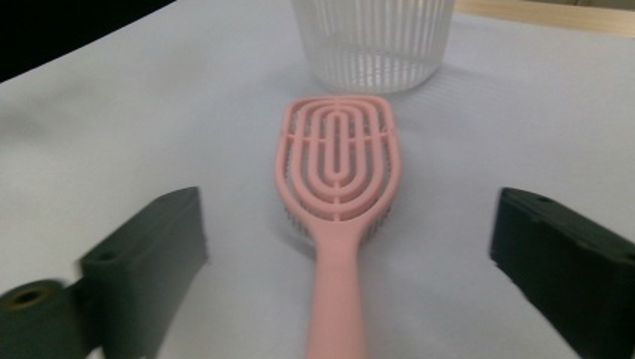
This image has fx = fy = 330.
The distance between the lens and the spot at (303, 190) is 0.180 m.
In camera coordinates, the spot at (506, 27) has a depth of 0.315 m.
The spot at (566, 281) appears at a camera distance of 0.068 m.
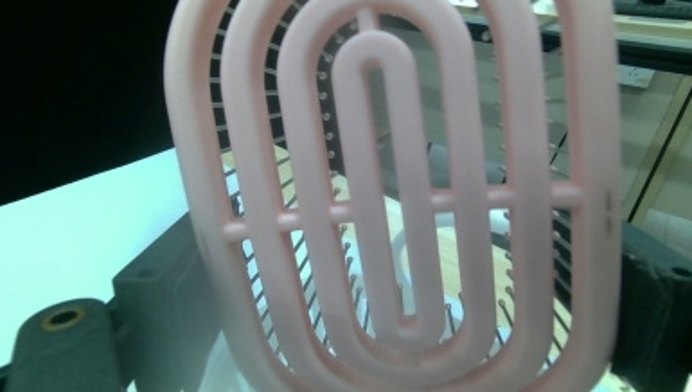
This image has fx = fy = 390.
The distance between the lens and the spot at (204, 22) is 0.067 m.
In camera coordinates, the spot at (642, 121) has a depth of 1.048 m.
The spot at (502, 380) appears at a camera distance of 0.073 m.
